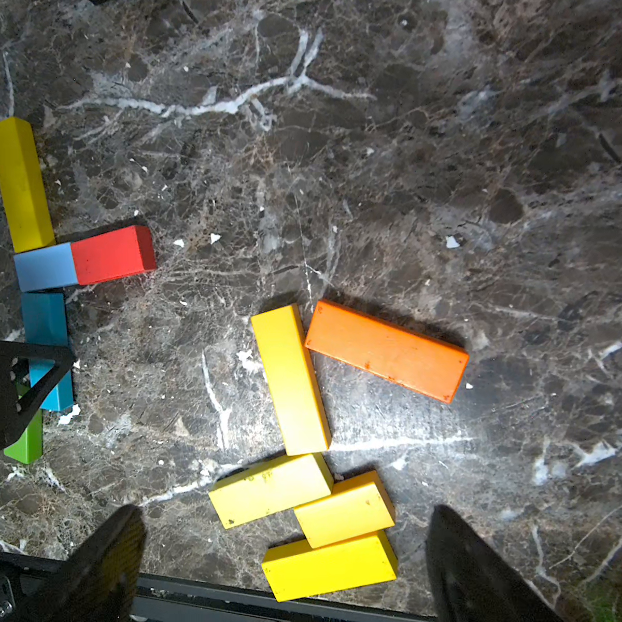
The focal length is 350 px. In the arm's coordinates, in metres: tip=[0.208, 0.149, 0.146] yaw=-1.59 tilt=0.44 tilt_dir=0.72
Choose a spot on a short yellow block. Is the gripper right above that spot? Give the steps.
Short yellow block: at (284, 482)
Going straight down, the gripper lands at: (349, 372)
Offset right in the picture ≈ -0.040 m
Offset up in the picture ≈ -0.071 m
Picture right, in the arm's axes = (cos(yaw), sin(yaw)) = (cos(-1.59), sin(-1.59)) = (-0.019, -1.000)
Picture up, in the arm's axes = (-sin(yaw), cos(yaw)) = (1.000, -0.019)
Move = offset right × picture right + offset up × picture up = -0.040 × (-0.019, -1.000) + (-0.071) × (1.000, -0.019) = (-0.070, 0.041) m
Goal = tip + move = (0.208, 0.149) + (-0.070, 0.041) = (0.138, 0.190) m
Distance to move = √((-0.070)² + 0.041²) = 0.081 m
Lined up (within 0.02 m)? 0.081 ≥ 0.02, so no
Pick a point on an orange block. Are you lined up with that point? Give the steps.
Orange block: at (406, 357)
Going straight down, the gripper lands at: (349, 372)
Offset right in the picture ≈ 0.033 m
Offset up in the picture ≈ 0.015 m
Picture right, in the arm's axes = (cos(yaw), sin(yaw)) = (cos(-1.59), sin(-1.59)) = (-0.019, -1.000)
Picture up, in the arm's axes = (-sin(yaw), cos(yaw)) = (1.000, -0.019)
Move = offset right × picture right + offset up × picture up = 0.033 × (-0.019, -1.000) + 0.015 × (1.000, -0.019) = (0.014, -0.033) m
Goal = tip + move = (0.208, 0.149) + (0.014, -0.033) = (0.222, 0.116) m
Distance to move = √(0.014² + (-0.033)²) = 0.036 m
Lined up (within 0.02 m)? 0.036 ≥ 0.02, so no
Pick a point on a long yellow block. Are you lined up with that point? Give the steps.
Long yellow block: at (278, 327)
Going straight down, the gripper lands at: (349, 372)
Offset right in the picture ≈ -0.044 m
Offset up in the picture ≈ 0.027 m
Picture right, in the arm's axes = (cos(yaw), sin(yaw)) = (cos(-1.59), sin(-1.59)) = (-0.019, -1.000)
Picture up, in the arm's axes = (-sin(yaw), cos(yaw)) = (1.000, -0.019)
Move = offset right × picture right + offset up × picture up = -0.044 × (-0.019, -1.000) + 0.027 × (1.000, -0.019) = (0.028, 0.043) m
Goal = tip + move = (0.208, 0.149) + (0.028, 0.043) = (0.236, 0.192) m
Distance to move = √(0.028² + 0.043²) = 0.051 m
Lined up (within 0.02 m)? 0.051 ≥ 0.02, so no
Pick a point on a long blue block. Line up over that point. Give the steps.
Long blue block: at (46, 266)
Going straight down, the gripper lands at: (349, 372)
Offset right in the picture ≈ -0.227 m
Offset up in the picture ≈ 0.062 m
Picture right, in the arm's axes = (cos(yaw), sin(yaw)) = (cos(-1.59), sin(-1.59)) = (-0.019, -1.000)
Picture up, in the arm's axes = (-sin(yaw), cos(yaw)) = (1.000, -0.019)
Move = offset right × picture right + offset up × picture up = -0.227 × (-0.019, -1.000) + 0.062 × (1.000, -0.019) = (0.066, 0.226) m
Goal = tip + move = (0.208, 0.149) + (0.066, 0.226) = (0.274, 0.375) m
Distance to move = √(0.066² + 0.226²) = 0.235 m
Already lined up (within 0.02 m)? 0.235 ≥ 0.02, so no
